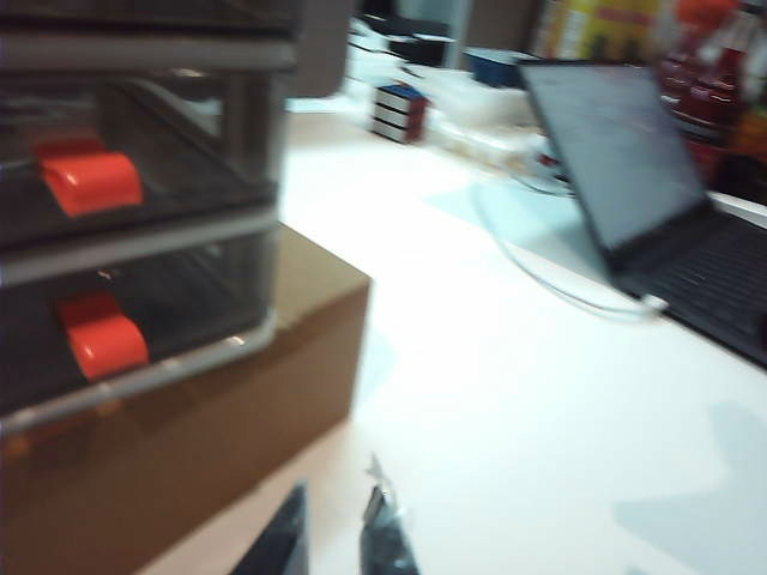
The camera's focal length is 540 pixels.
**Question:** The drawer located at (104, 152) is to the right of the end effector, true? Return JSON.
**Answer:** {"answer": false}

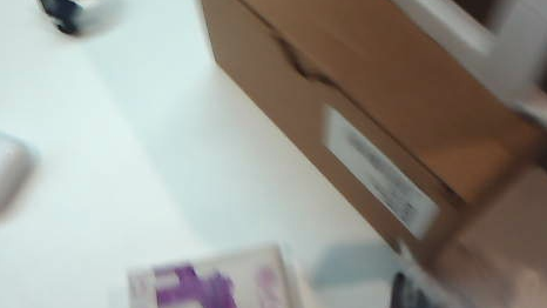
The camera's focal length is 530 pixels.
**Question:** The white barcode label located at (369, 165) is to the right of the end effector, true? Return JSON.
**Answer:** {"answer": true}

